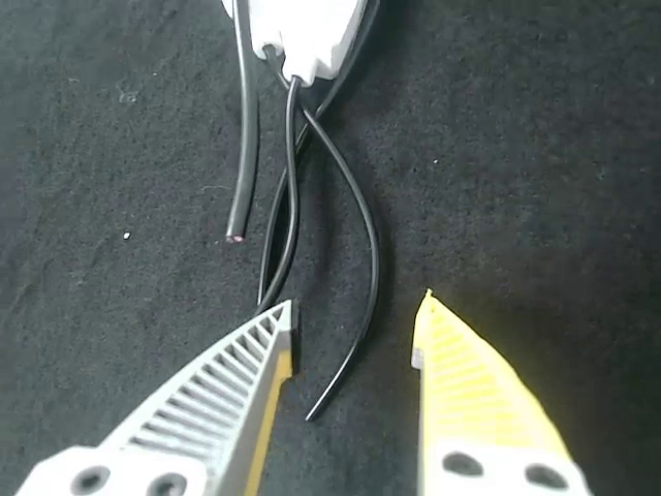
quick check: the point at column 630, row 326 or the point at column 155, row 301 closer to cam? point at column 630, row 326
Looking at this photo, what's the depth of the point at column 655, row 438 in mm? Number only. 119
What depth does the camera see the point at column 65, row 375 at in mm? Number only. 171
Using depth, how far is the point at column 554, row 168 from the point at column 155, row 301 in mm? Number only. 135
